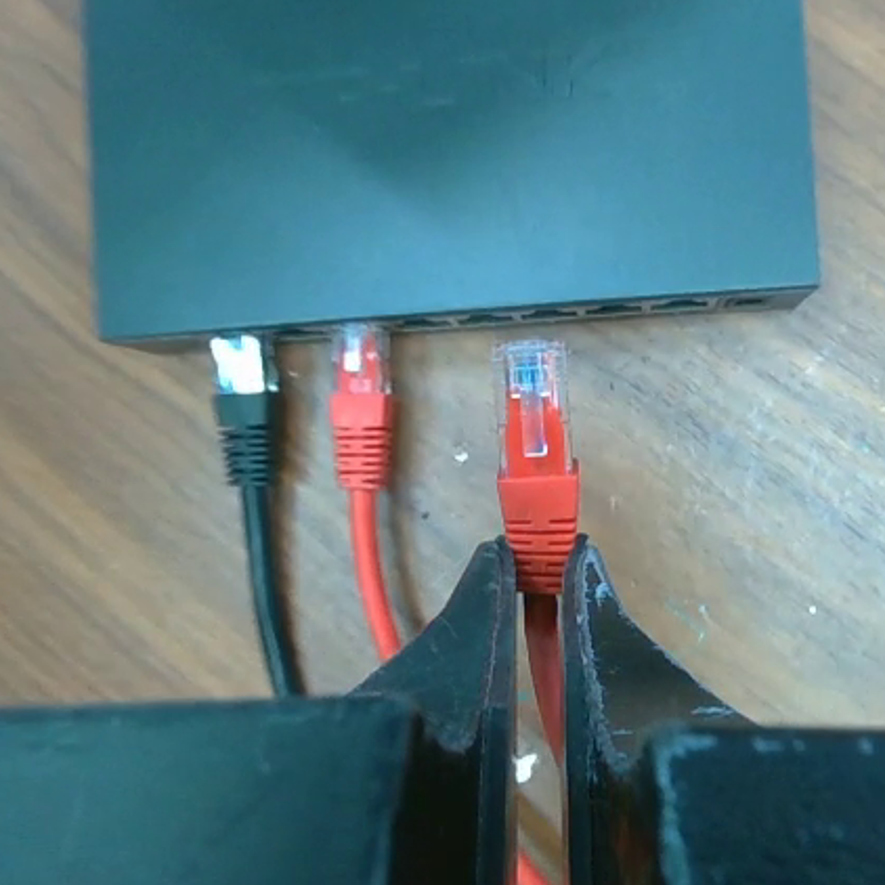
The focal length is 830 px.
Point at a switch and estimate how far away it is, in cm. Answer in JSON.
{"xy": [447, 135], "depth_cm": 17.6}
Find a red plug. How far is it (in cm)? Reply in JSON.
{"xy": [535, 449], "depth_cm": 12.8}
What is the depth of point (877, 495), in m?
0.192
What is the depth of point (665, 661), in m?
0.095
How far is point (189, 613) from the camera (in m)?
0.208
